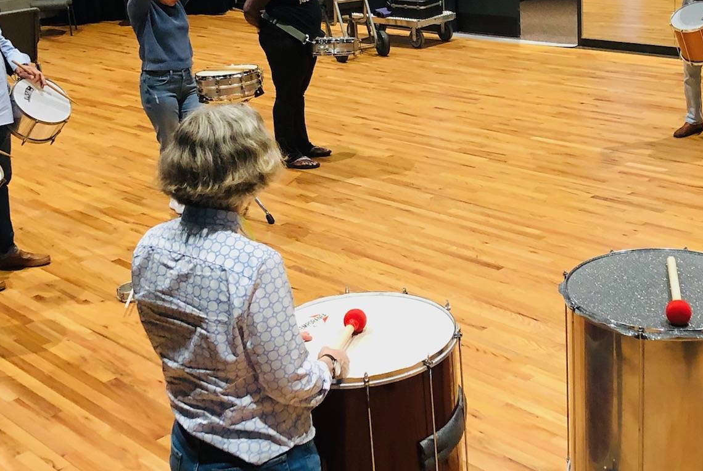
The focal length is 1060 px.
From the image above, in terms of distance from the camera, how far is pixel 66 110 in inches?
200

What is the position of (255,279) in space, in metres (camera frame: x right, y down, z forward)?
(-0.18, 0.08, 1.99)

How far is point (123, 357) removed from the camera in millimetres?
4304

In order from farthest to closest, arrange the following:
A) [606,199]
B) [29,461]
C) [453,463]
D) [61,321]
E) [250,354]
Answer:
[606,199] > [61,321] > [29,461] > [453,463] > [250,354]

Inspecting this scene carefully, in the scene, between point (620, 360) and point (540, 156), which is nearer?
point (620, 360)

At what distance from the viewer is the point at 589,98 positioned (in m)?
7.70

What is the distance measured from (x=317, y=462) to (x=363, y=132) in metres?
5.26

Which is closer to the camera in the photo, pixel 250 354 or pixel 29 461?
pixel 250 354

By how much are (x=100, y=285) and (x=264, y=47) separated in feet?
6.13

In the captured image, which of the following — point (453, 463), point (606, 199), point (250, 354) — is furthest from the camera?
point (606, 199)

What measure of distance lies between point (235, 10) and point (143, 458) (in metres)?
10.5

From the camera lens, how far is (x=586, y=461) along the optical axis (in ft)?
8.11

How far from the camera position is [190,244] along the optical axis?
2.03 metres

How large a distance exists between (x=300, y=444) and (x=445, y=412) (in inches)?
15.0

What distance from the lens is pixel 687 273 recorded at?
2533 mm

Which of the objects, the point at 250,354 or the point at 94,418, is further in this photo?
the point at 94,418

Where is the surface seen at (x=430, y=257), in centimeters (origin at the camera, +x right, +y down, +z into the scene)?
(37, 10, 498)

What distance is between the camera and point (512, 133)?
6925 mm

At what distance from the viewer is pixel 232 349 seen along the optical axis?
2.02 m

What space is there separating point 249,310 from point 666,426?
966 mm

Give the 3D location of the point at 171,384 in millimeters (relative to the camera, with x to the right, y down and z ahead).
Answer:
(-352, 292, 2132)

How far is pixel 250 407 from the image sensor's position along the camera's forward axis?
2.08 metres

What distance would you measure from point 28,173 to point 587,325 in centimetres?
532
